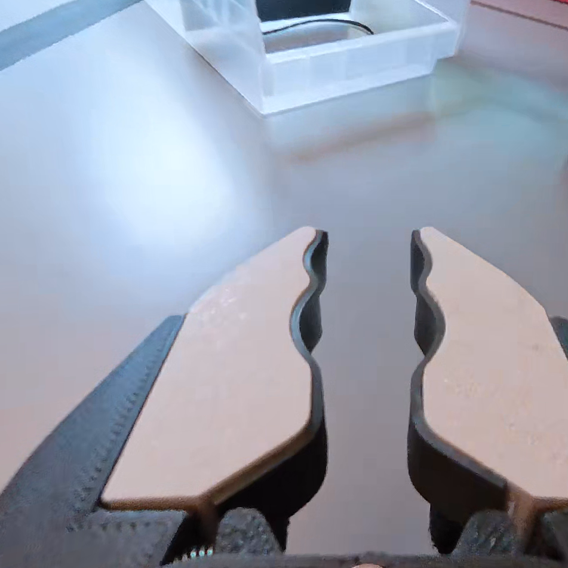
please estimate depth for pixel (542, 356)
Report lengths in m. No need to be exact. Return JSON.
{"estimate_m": 0.08}
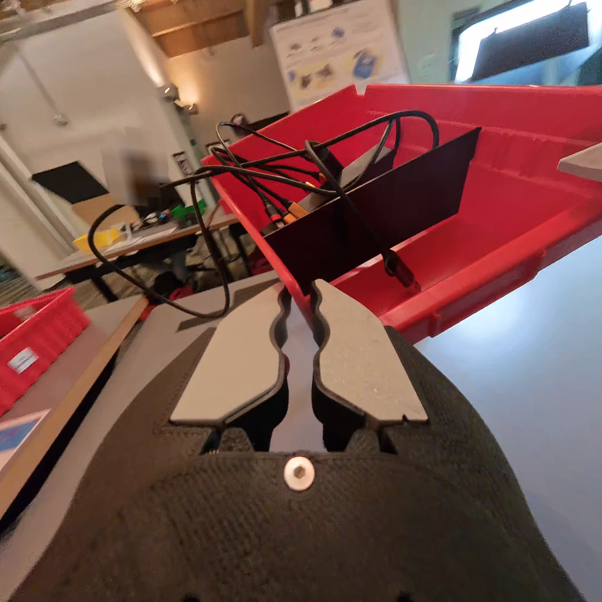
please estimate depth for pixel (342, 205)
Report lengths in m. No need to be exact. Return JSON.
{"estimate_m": 0.19}
